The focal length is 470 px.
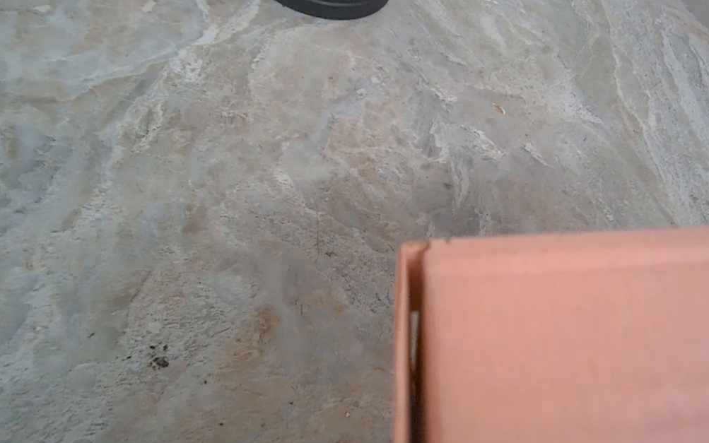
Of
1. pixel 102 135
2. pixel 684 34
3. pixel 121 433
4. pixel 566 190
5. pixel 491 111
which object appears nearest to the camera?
pixel 121 433

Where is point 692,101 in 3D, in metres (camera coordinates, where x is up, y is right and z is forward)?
(0.104, 0.314, 0.402)

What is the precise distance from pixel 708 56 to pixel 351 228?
17.64 inches

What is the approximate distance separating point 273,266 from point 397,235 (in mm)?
69

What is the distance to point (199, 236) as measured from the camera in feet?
0.805

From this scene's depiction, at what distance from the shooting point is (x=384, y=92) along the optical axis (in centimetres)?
32.3

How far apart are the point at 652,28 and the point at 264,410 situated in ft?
1.629

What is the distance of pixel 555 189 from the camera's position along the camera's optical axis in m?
0.310

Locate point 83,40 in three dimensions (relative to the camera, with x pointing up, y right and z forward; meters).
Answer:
(0.096, -0.151, 0.293)

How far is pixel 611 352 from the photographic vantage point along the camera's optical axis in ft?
0.164

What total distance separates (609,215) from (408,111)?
0.509 feet

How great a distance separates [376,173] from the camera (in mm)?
286

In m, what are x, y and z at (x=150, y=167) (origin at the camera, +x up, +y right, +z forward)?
(0.026, -0.102, 0.260)

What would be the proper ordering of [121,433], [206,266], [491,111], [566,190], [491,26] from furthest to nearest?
1. [491,26]
2. [491,111]
3. [566,190]
4. [206,266]
5. [121,433]

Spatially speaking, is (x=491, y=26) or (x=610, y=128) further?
(x=491, y=26)

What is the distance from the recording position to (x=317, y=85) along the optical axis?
31.2 centimetres

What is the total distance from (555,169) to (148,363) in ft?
0.875

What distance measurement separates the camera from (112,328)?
21.7cm

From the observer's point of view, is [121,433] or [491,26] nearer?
[121,433]

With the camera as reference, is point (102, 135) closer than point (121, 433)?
No

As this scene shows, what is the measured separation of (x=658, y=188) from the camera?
0.332 metres

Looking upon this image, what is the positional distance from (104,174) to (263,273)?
9.0 centimetres

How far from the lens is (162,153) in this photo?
0.265 meters
